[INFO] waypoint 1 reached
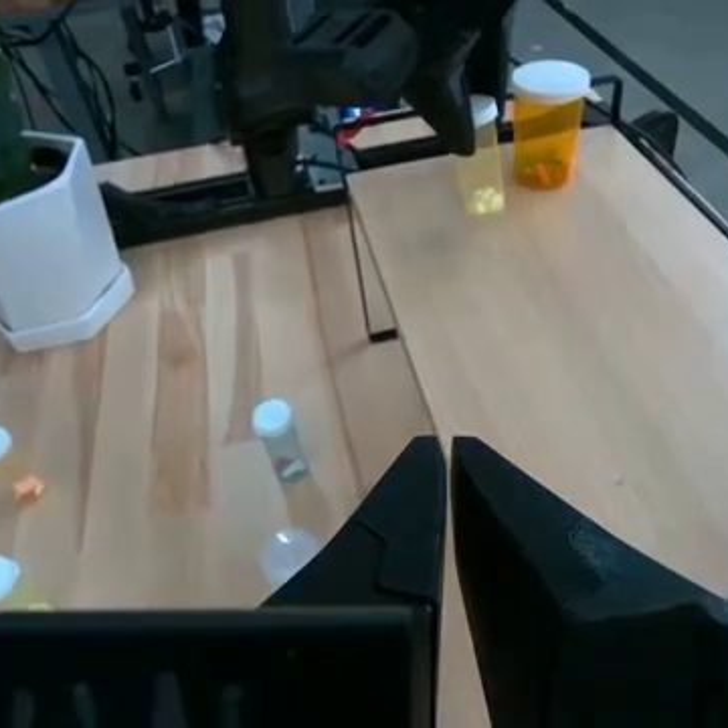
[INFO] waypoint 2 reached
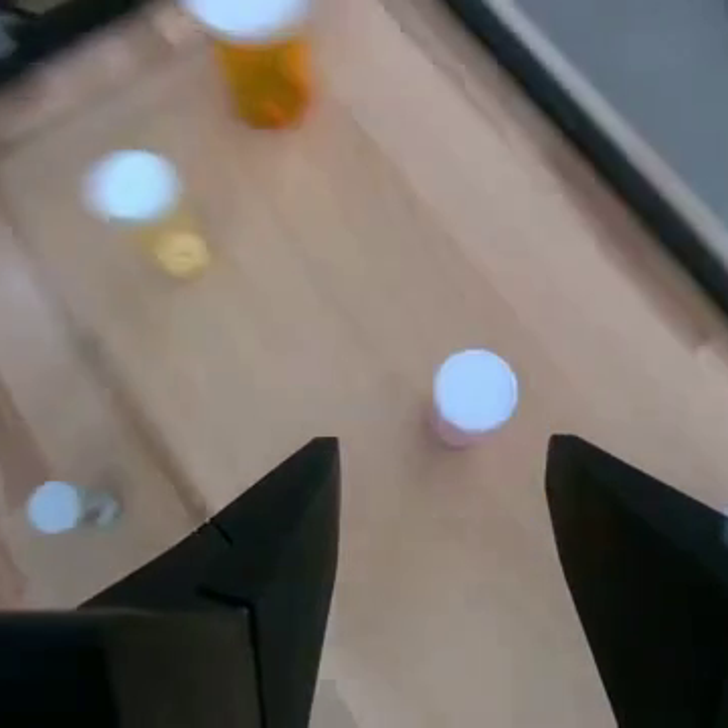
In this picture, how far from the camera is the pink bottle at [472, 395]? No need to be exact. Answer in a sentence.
From the viewpoint of this photo, the pink bottle at [472, 395] is 0.21 m away.
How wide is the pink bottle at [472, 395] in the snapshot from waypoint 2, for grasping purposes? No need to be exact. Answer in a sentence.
The span of the pink bottle at [472, 395] in the snapshot from waypoint 2 from edge to edge is 0.03 m.
